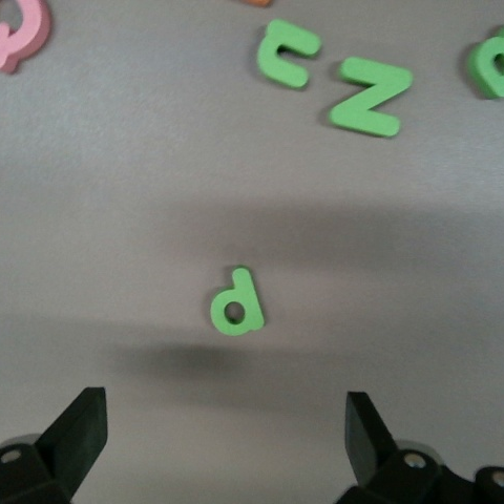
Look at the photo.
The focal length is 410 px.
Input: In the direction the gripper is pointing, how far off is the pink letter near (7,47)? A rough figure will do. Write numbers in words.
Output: Two centimetres.
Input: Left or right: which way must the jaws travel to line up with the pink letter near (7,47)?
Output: Left.
